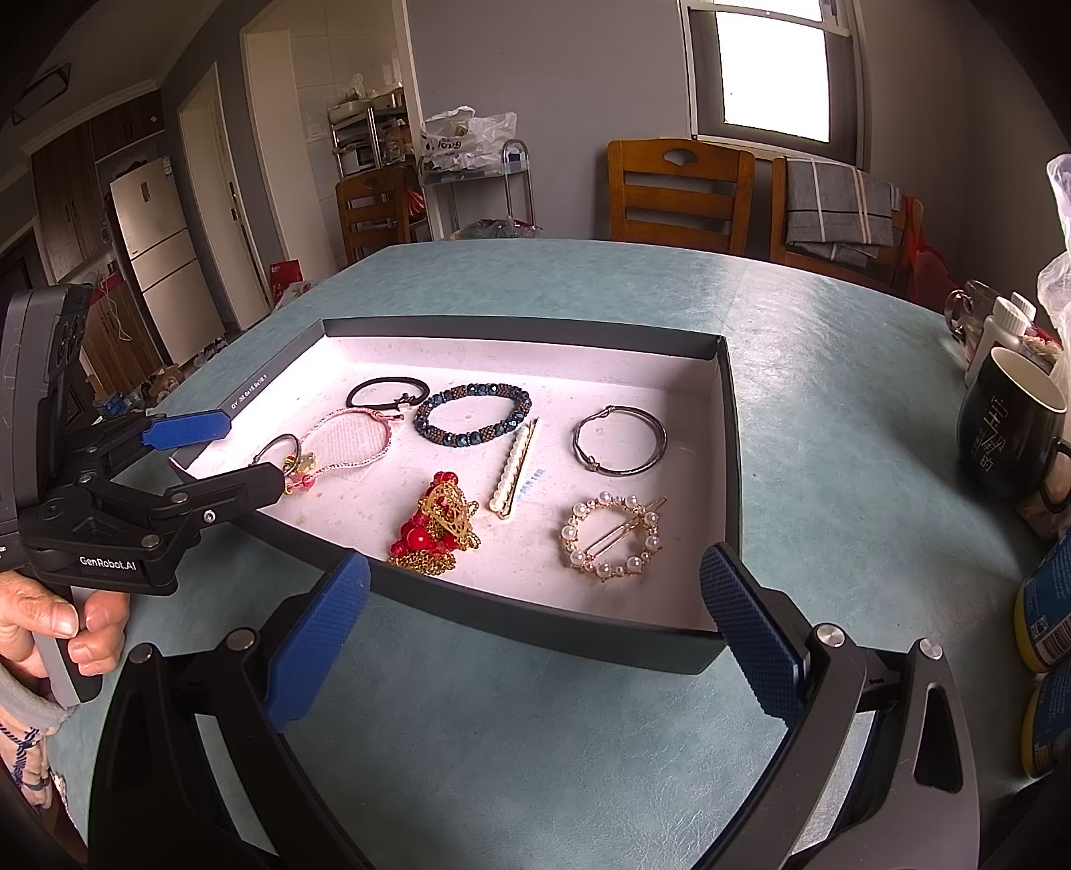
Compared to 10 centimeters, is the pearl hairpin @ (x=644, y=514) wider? nope
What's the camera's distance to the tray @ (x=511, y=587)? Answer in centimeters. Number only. 15.4
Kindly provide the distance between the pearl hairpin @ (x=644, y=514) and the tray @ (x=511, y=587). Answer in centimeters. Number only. 6.2
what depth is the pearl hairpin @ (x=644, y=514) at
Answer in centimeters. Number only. 16.5
